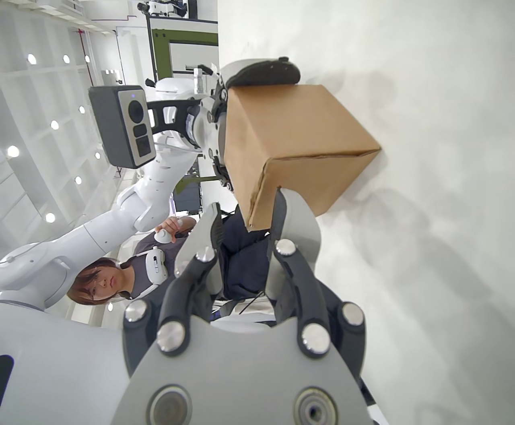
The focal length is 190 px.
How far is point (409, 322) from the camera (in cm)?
11.3
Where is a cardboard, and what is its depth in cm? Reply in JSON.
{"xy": [294, 137], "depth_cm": 11.3}
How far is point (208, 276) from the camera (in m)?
0.080
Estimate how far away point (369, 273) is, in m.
0.141
